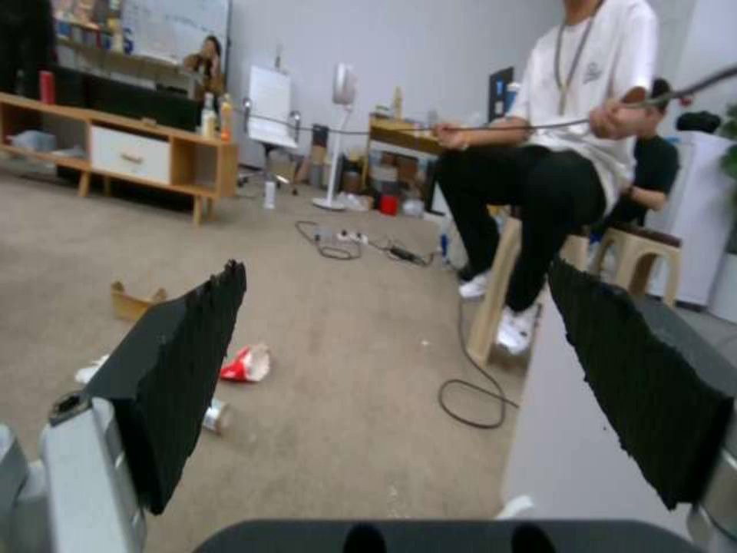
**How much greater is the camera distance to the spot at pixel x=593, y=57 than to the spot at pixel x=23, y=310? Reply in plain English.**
The distance from the camera to the spot at pixel x=593, y=57 minus the distance to the spot at pixel x=23, y=310 comes out to 0.17 m.

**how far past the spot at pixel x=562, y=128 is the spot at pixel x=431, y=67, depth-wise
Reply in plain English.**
Measured from the camera, the spot at pixel x=431, y=67 sits behind the spot at pixel x=562, y=128 by 3.57 m.

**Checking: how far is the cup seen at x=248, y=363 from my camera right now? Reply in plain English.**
Measured from the camera, the cup seen at x=248, y=363 is 1.03 m away.

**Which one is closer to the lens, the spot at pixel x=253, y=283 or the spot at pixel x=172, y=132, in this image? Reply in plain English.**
The nearer to the camera, of the spot at pixel x=253, y=283 and the spot at pixel x=172, y=132, is the spot at pixel x=253, y=283.

